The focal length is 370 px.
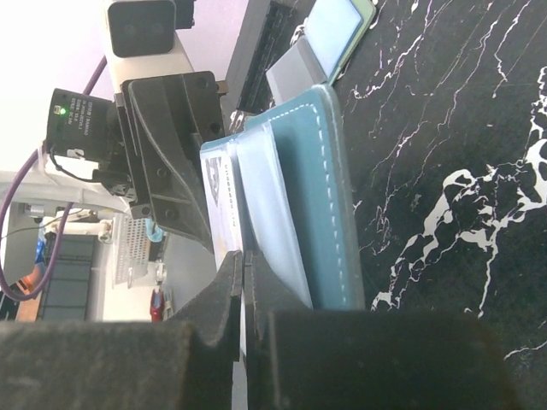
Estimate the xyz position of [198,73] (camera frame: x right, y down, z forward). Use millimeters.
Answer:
(-50, -88, 245)

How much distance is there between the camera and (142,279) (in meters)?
1.01

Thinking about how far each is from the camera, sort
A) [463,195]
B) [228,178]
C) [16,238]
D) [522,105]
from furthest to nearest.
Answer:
[16,238]
[463,195]
[522,105]
[228,178]

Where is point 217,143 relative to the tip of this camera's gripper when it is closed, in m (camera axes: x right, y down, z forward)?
(-0.012, -0.047, 0.007)

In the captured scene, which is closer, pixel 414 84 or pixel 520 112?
pixel 520 112

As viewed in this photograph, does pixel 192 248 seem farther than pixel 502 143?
Yes

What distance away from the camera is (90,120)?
0.29 m

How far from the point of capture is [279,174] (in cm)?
12.9

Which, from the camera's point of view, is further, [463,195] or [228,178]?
[463,195]

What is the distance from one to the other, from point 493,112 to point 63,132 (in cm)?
30.5

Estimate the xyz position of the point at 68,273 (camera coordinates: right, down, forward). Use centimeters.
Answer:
(-147.6, 49.6, 256.2)

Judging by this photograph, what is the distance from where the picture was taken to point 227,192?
0.15m

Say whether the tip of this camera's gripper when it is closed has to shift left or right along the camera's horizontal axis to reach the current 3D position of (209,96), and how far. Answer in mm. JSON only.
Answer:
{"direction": "left", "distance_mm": 31}

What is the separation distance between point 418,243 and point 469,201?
0.152 feet

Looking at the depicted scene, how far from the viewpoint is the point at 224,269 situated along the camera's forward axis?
117 millimetres

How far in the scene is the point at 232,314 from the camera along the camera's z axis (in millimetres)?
83

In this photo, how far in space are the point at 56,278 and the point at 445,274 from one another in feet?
9.30

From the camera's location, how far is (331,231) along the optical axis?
0.12 m

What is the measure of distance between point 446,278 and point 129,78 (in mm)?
245

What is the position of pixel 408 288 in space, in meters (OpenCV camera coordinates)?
(0.095, 0.059, 0.266)

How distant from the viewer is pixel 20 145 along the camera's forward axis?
0.38m

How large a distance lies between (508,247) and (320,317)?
0.21 meters

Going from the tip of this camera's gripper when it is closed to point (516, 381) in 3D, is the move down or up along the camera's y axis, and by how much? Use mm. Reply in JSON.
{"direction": "down", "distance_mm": 70}

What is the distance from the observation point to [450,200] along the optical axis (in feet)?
0.80

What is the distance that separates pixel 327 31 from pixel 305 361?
41.0cm

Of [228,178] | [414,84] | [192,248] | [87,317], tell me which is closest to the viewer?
[228,178]

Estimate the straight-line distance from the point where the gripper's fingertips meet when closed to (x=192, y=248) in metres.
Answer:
0.67
